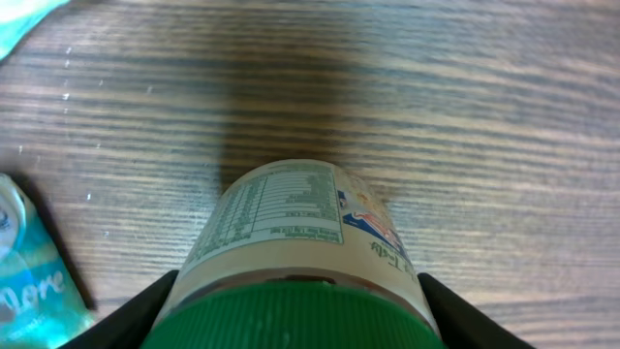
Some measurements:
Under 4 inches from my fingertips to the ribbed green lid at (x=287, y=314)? Yes.
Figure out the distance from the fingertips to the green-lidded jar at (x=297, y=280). About 3.8 centimeters.
